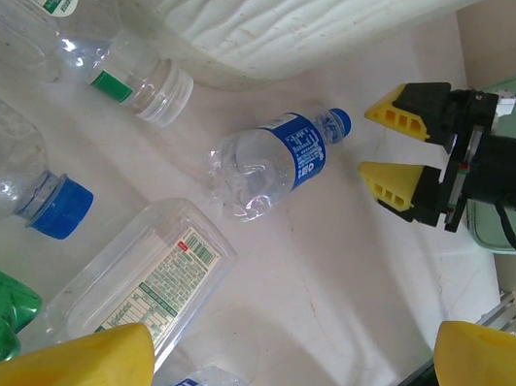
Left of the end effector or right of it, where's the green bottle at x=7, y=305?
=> Left.
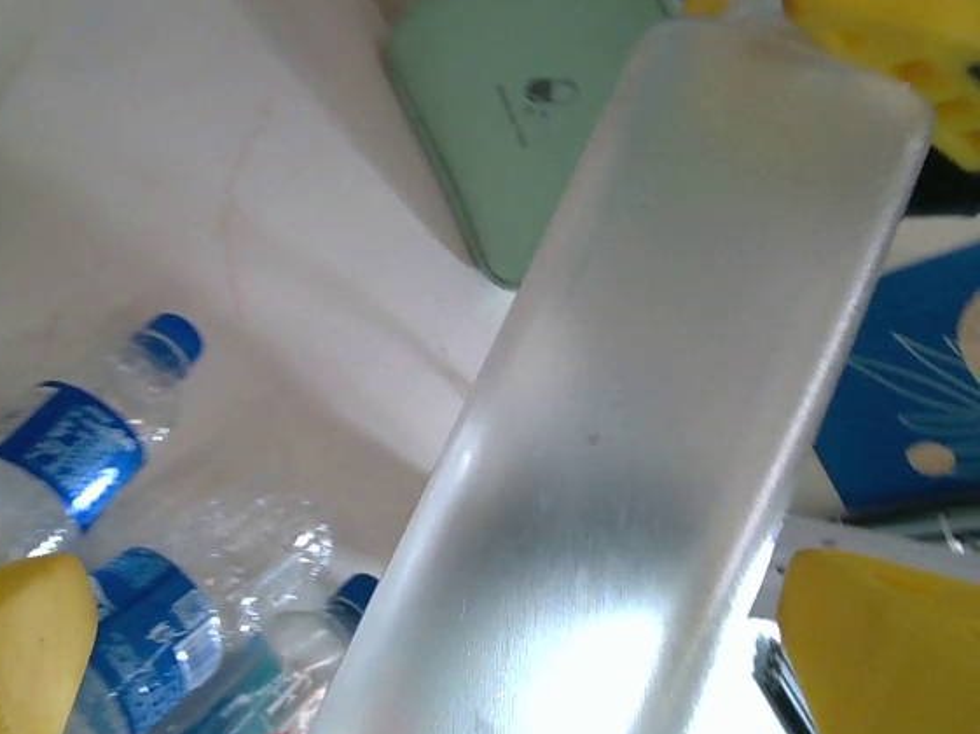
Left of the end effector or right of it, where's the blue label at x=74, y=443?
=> Left.
